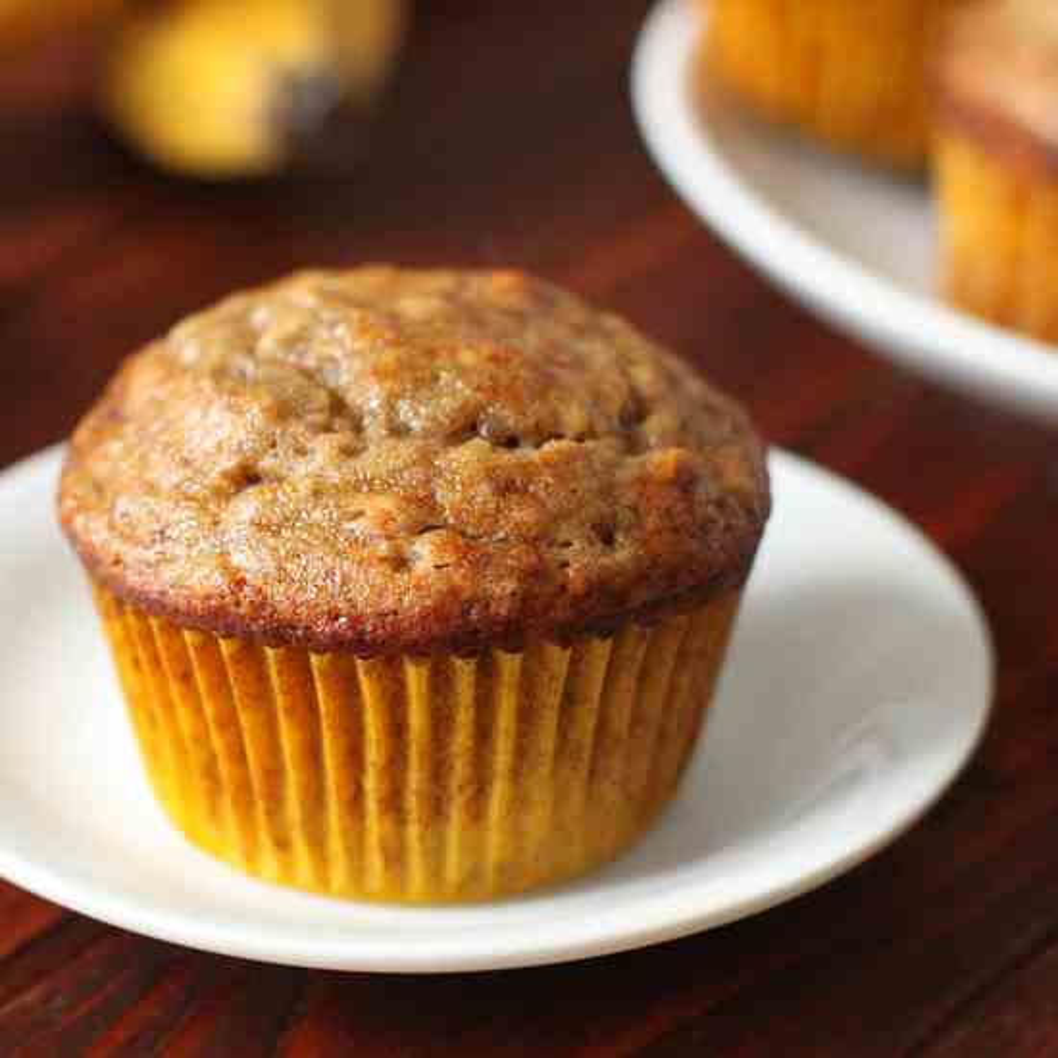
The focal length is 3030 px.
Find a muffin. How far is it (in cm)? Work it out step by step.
Position in the image: (412, 574)
Opposite edges: (66, 528), (730, 614)
Span in the image = sqrt((730 - 66)^2 + (614 - 528)^2) = 670 px
Actual span ≈ 7.0 cm
Distance = focal length * actual span / span in the image = 3030 * 7.0 / 670 = 31.7 cm
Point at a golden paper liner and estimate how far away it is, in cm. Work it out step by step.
Position in the image: (414, 751)
Opposite edges: (143, 756), (691, 745)
Span in the image = sqrt((691 - 143)^2 + (756 - 745)^2) = 548 px
Actual span ≈ 5.8 cm
Distance = focal length * actual span / span in the image = 3030 * 5.8 / 548 = 32.1 cm
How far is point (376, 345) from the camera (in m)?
0.32
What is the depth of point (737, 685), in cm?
35.3
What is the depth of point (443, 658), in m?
0.31
